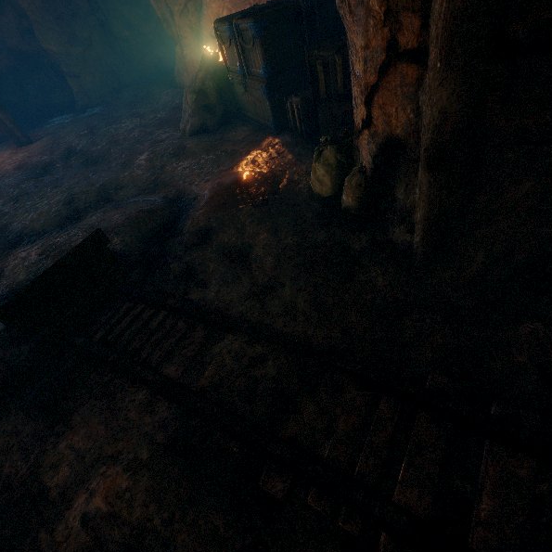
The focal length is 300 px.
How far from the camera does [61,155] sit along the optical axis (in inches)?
368

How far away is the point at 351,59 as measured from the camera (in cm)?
288

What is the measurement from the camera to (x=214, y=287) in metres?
3.30

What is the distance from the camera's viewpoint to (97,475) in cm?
210

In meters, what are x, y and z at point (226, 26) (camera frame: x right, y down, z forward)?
(-0.93, -4.72, 5.74)

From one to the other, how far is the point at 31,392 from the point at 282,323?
251 cm

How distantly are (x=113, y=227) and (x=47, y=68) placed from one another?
16190 millimetres

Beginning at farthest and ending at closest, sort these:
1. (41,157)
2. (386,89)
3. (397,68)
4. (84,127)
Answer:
(84,127) > (41,157) > (386,89) > (397,68)

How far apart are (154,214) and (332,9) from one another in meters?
4.75

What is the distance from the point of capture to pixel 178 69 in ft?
36.2

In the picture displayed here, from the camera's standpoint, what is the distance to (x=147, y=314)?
323 centimetres

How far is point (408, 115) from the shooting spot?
2.34 meters

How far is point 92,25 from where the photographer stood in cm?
1328

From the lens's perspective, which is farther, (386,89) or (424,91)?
(386,89)

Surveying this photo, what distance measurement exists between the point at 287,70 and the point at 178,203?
3165 millimetres

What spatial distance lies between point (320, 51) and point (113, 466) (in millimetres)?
5507

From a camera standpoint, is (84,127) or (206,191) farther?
(84,127)

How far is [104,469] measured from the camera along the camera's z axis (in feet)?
6.95

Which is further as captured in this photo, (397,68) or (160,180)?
(160,180)

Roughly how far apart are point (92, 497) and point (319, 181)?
144 inches

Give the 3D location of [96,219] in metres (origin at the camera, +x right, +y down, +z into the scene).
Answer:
(-3.05, -0.96, 5.14)

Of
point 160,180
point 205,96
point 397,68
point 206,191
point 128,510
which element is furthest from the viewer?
point 205,96

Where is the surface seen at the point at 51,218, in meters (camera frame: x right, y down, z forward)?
(-4.26, -1.09, 5.75)
